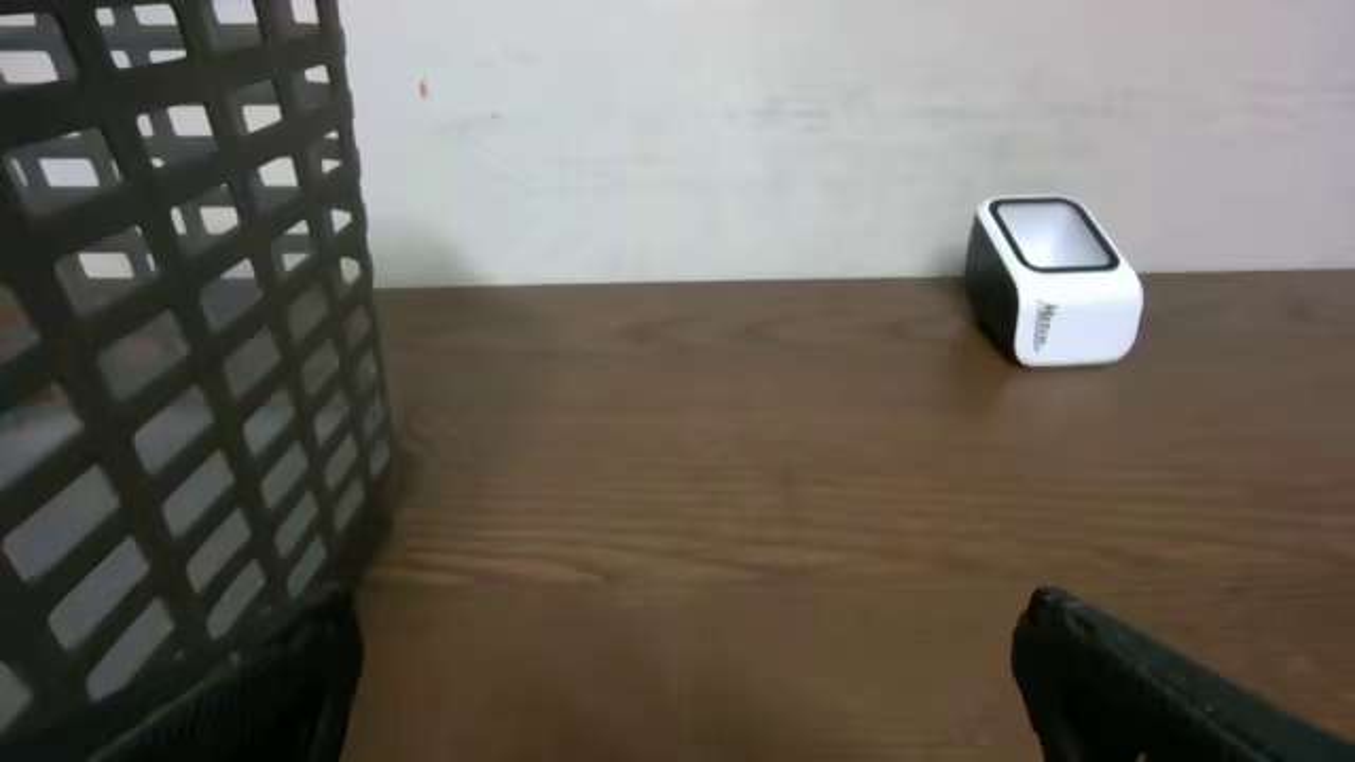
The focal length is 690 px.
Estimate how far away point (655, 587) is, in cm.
32.1
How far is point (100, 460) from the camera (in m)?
0.176
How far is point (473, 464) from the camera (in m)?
0.404
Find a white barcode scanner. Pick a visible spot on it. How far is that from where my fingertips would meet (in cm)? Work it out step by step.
Where the fingertips would meet: at (674, 626), depth ~ 9.5 cm
White barcode scanner: at (1053, 284), depth ~ 45.7 cm
Forward = object depth - fingertip depth = 45.7 - 9.5 = 36.2 cm
Right of the fingertips ~ 24.9 cm
Down from the fingertips ~ -9.9 cm
Total distance = sqrt(forward**2 + right**2 + down**2) = sqrt(36.2**2 + 24.9**2 + (-9.9)**2) = 45.0 cm
